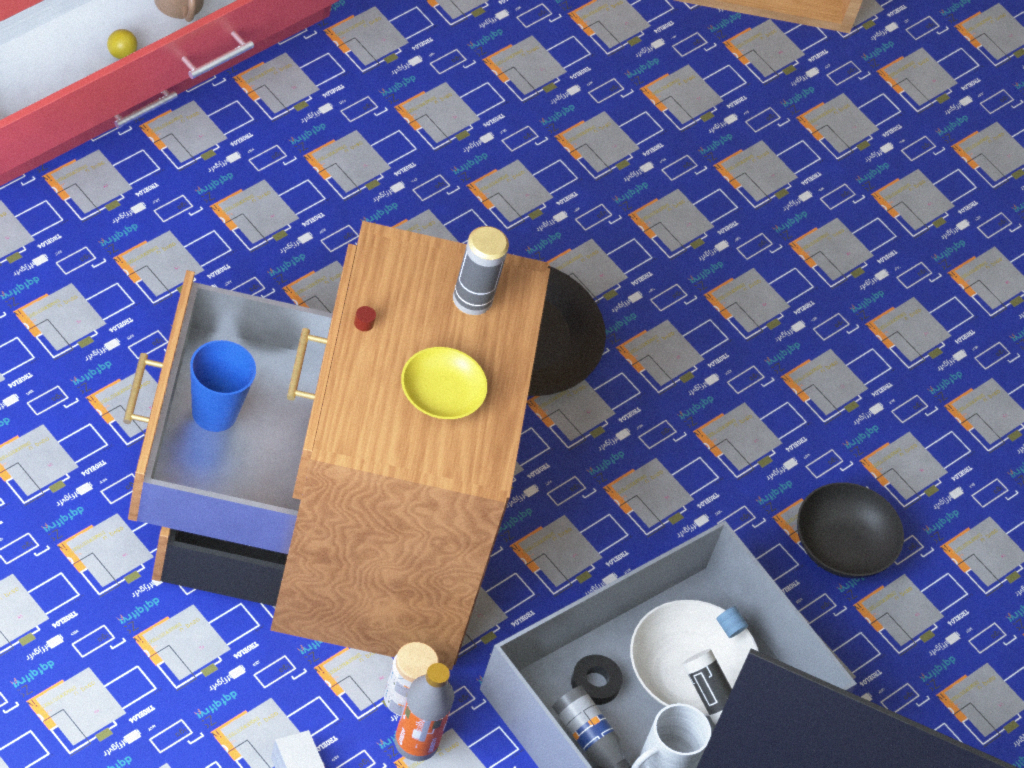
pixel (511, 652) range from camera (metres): 4.9
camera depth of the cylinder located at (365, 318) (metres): 4.7
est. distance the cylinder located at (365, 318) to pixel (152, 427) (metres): 0.3
